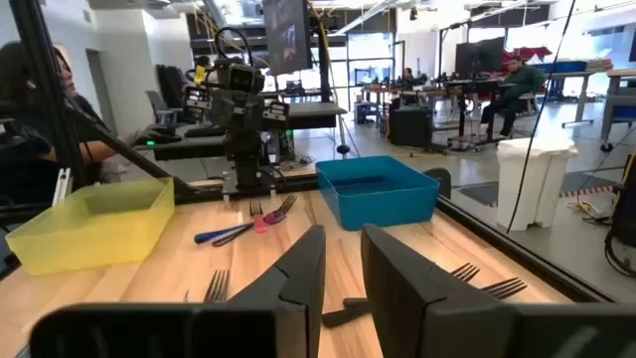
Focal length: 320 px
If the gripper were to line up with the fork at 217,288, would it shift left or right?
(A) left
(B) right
(A)

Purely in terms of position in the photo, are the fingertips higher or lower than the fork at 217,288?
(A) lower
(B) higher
(B)

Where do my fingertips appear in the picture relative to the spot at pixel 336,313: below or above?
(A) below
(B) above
(B)

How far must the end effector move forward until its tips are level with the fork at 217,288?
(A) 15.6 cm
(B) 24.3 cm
(B)

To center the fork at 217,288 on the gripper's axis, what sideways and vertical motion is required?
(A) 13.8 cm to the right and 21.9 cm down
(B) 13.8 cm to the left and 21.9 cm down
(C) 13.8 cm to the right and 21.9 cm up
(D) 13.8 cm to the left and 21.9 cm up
(B)

